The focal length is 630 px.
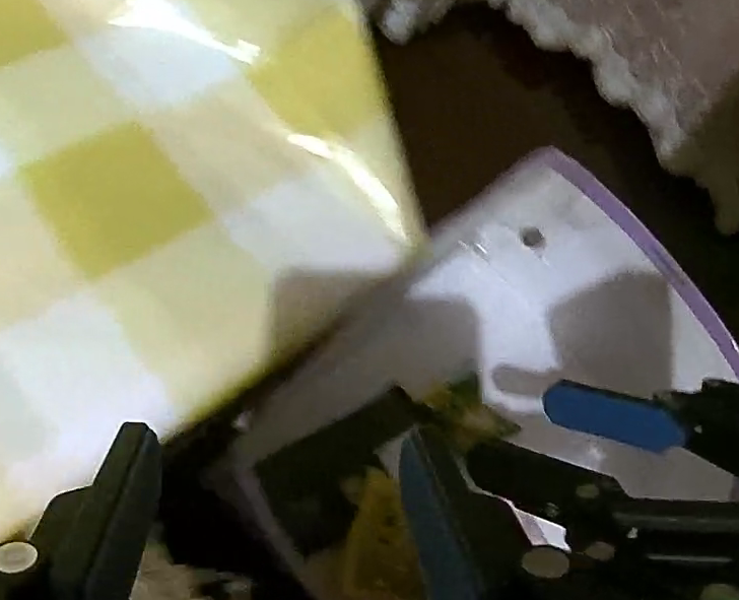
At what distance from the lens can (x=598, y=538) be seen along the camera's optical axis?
0.488 ft

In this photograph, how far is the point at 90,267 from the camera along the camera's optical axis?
195 mm

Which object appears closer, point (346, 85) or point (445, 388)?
point (346, 85)

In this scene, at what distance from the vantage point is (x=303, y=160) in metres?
0.26

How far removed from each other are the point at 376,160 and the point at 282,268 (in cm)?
6.7

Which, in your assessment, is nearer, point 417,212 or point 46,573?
point 46,573

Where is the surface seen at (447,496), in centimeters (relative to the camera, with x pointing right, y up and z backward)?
(1.3, -3.1, -9.5)

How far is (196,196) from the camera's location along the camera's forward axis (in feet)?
0.74

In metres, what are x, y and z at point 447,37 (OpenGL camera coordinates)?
(0.218, 0.677, -1.519)

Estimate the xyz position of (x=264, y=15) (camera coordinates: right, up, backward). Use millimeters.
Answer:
(-44, 127, -256)

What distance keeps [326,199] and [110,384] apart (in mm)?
117

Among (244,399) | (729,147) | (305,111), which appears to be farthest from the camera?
(729,147)

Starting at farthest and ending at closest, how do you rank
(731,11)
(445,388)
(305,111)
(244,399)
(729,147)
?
(729,147), (731,11), (445,388), (305,111), (244,399)

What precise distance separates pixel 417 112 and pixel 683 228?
82.9 centimetres

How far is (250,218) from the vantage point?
233 mm

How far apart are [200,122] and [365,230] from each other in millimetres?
82

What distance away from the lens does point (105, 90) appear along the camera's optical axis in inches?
9.07

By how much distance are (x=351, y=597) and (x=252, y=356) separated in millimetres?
159

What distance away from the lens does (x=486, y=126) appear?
1386mm

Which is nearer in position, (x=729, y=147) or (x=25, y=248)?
(x=25, y=248)

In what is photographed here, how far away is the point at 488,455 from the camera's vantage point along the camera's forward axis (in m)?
0.19

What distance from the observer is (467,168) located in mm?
1285

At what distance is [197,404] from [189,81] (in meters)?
0.14
